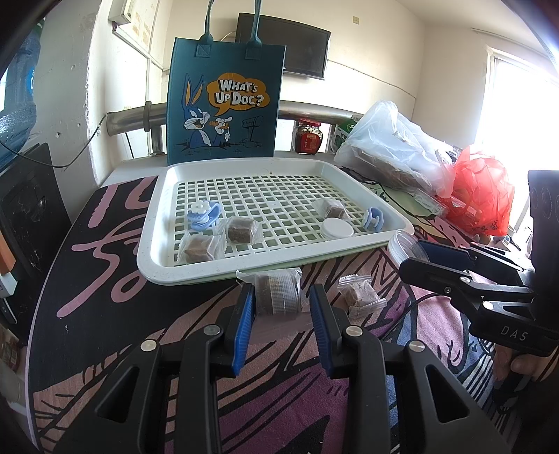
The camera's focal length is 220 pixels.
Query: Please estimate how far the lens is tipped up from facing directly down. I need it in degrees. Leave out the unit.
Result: 55
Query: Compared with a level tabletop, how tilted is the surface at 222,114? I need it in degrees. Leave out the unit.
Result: 84
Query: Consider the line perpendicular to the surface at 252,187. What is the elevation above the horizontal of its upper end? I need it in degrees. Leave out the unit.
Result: 88
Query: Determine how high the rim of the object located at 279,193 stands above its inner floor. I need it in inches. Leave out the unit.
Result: 1.1
